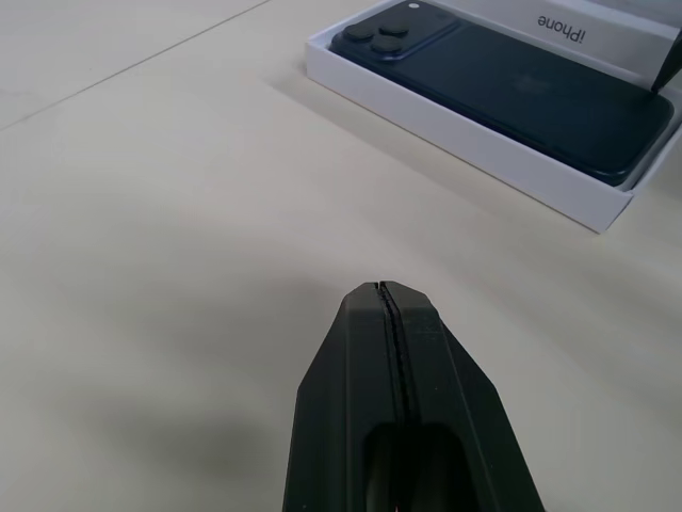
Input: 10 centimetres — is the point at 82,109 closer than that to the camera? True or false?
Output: false
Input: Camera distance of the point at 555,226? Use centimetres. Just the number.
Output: 16.7
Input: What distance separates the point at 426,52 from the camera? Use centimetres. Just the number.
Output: 20.6
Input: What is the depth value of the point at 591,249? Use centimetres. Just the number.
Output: 16.1
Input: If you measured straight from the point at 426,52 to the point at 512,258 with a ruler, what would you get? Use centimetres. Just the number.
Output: 11.4
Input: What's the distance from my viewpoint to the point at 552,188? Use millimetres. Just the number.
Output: 169
